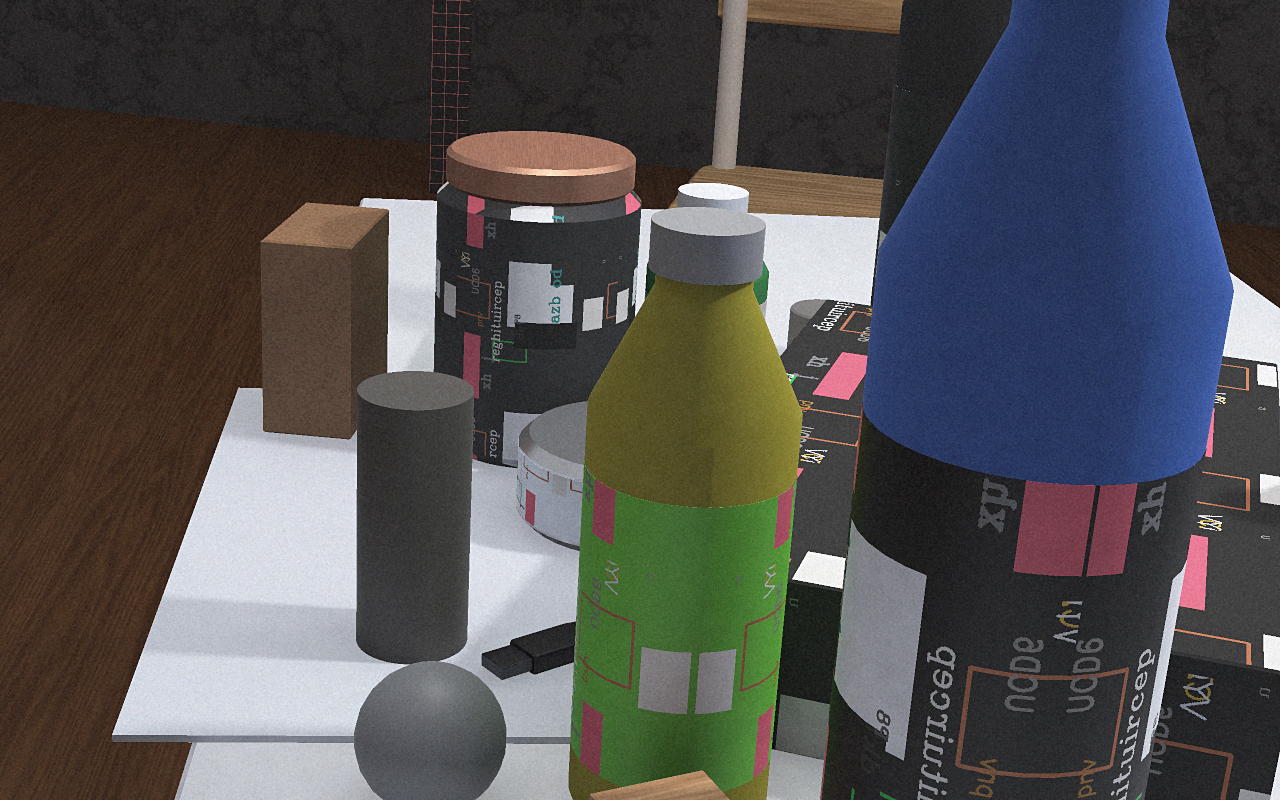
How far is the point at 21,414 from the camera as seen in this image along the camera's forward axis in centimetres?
249.1

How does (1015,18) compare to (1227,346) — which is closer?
(1015,18)

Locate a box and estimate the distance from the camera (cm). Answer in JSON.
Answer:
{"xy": [323, 317], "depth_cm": 74.9}

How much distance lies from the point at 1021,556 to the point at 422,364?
53.4cm

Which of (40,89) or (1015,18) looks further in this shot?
(40,89)

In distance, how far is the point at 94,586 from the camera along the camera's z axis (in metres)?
2.009

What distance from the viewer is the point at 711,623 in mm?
474

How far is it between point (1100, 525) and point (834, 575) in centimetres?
16.6

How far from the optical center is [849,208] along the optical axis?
1.956 metres

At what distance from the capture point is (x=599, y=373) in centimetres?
73.8

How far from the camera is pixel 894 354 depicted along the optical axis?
0.382 m

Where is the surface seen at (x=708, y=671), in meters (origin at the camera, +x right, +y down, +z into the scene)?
(0.018, 0.073, 0.479)

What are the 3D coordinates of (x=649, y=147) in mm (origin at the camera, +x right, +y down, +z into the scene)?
(22, -596, 4220)

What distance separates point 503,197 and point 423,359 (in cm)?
18.9

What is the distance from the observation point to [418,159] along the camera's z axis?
4.147 metres

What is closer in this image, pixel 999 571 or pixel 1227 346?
pixel 999 571

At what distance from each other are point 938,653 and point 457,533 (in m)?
0.226

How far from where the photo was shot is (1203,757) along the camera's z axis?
19.83 inches

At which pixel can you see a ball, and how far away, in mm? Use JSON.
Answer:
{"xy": [430, 734], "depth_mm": 484}
